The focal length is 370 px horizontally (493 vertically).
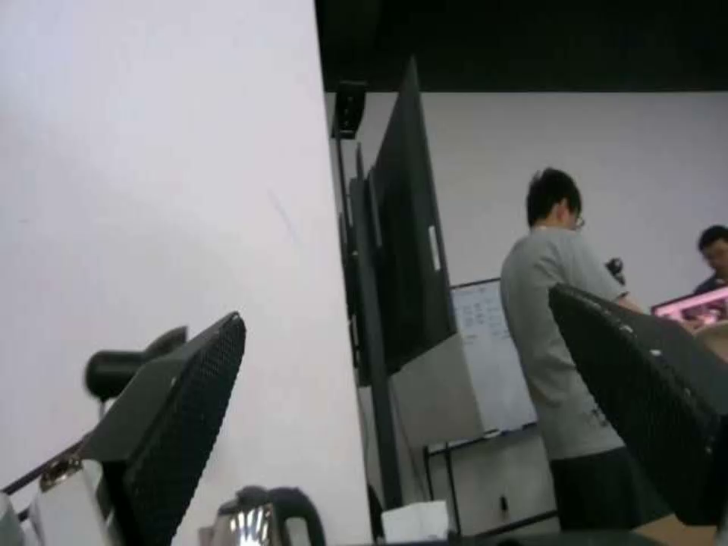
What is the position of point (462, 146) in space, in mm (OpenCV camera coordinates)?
(788, -816, 3120)

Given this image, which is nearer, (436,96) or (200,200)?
(200,200)

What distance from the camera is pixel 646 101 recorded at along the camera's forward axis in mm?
3652

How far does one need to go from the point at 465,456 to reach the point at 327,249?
2183 millimetres

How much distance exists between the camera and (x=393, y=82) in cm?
310.5

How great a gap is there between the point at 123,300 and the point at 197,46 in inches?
18.56

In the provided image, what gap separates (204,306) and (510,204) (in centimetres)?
284.7

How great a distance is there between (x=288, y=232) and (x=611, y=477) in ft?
3.77

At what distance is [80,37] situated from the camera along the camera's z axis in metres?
0.81

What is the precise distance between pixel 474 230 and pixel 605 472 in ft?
6.41

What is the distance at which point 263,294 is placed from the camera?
0.78 metres

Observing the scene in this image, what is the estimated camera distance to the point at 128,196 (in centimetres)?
76.5

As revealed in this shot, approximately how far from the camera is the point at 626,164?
344.5 cm

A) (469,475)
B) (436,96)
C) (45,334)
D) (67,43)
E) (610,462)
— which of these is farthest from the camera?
(436,96)

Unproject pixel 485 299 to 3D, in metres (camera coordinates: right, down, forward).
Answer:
(0.851, 0.129, 2.696)

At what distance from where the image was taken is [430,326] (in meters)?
0.85

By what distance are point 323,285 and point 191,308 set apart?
0.27m

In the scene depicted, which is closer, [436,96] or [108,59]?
[108,59]

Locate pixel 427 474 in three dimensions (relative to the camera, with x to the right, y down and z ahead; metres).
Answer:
(0.390, 0.985, 2.456)

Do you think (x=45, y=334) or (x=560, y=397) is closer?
(x=45, y=334)

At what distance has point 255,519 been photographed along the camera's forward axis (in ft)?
1.92

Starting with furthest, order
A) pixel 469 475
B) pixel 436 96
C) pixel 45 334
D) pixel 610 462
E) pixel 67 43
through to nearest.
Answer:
1. pixel 436 96
2. pixel 469 475
3. pixel 610 462
4. pixel 67 43
5. pixel 45 334

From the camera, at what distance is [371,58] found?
3095 millimetres
